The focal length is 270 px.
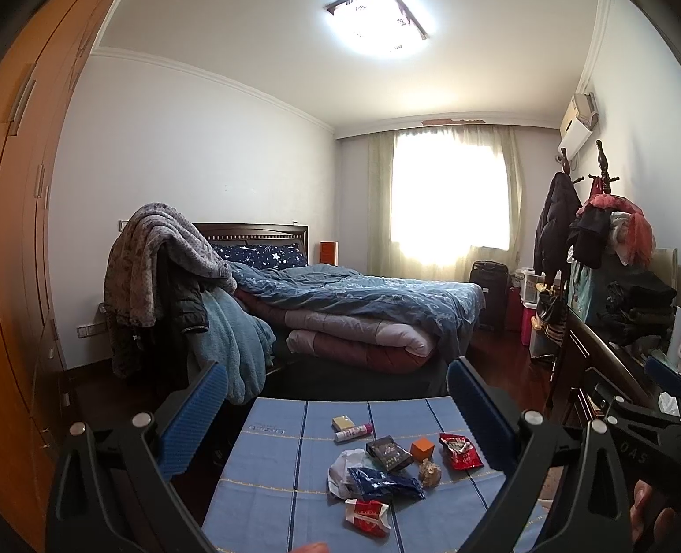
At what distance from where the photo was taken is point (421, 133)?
3.163 metres

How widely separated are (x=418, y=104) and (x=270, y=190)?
2.070 meters

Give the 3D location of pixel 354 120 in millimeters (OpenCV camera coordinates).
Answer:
(202, -2232, 3430)

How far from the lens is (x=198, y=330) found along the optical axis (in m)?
0.687

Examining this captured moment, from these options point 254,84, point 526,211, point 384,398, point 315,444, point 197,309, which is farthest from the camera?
point 526,211

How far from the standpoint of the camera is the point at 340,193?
3.839 metres

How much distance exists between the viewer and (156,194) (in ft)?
5.840

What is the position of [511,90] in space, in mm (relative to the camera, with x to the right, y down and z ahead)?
(1787, -1963, 1899)

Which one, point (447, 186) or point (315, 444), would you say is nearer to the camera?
point (315, 444)

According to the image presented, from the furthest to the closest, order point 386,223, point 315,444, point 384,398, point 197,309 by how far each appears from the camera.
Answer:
1. point 386,223
2. point 384,398
3. point 197,309
4. point 315,444

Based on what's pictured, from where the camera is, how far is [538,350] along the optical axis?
5.959ft

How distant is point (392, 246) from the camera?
3511 millimetres

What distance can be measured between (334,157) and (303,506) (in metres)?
4.072

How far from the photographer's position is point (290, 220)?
10.364 ft

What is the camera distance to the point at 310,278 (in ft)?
7.427

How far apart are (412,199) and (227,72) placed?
8.785ft

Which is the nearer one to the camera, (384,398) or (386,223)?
(384,398)

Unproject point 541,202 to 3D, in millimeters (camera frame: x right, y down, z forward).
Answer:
(2408, -900, 2501)

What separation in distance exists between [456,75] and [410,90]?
2.001 ft

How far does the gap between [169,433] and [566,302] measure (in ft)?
7.123

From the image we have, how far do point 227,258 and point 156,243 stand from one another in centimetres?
160.3

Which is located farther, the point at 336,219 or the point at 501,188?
the point at 336,219

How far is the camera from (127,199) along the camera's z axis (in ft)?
5.131
